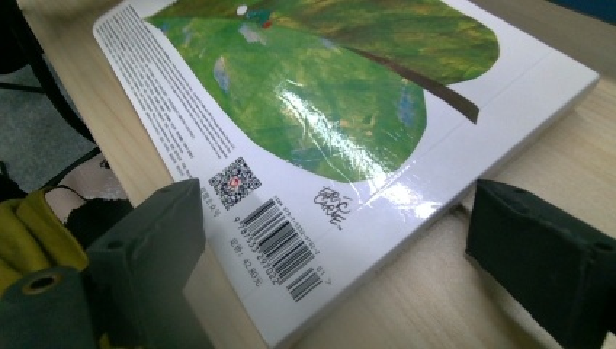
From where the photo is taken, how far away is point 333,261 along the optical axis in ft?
0.275

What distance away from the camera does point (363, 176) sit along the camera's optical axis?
0.294 feet

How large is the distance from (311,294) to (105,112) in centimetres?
15.2

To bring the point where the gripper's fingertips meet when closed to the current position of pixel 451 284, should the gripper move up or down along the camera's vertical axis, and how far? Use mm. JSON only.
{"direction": "down", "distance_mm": 28}

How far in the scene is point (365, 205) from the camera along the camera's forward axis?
8.7 cm

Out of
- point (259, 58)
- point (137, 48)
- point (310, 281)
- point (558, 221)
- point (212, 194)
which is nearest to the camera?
point (558, 221)

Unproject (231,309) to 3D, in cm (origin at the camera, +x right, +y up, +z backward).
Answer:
(-2.6, -4.7, -11.0)

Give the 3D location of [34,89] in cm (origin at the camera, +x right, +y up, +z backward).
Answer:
(-118.8, 36.8, -136.2)

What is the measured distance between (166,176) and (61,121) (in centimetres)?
149.3

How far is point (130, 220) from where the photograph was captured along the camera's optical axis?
68 mm

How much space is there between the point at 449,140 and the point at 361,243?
0.126 ft

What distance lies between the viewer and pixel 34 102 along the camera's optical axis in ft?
4.494

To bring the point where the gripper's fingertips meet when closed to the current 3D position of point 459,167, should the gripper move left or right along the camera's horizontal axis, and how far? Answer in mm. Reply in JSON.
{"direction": "right", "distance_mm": 33}

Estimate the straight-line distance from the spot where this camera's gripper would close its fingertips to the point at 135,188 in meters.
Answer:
0.090

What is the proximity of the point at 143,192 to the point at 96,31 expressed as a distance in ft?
0.423

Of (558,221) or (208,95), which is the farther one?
(208,95)

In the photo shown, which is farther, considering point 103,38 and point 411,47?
point 103,38

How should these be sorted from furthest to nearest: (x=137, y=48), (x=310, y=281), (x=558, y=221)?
(x=137, y=48), (x=310, y=281), (x=558, y=221)

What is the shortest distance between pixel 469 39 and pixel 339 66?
4.2 centimetres

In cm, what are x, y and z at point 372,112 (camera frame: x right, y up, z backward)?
(2.0, 1.9, -9.7)

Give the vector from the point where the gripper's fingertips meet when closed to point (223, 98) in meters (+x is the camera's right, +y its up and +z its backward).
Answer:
(-0.045, 0.039, -0.022)

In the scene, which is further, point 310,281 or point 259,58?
point 259,58

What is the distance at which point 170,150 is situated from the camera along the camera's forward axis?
13.4cm

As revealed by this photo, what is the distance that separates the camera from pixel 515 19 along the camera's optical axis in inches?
5.20

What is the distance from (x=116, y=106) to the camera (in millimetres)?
167

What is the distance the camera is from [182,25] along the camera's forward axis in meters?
0.168

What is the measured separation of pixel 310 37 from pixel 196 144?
6.3cm
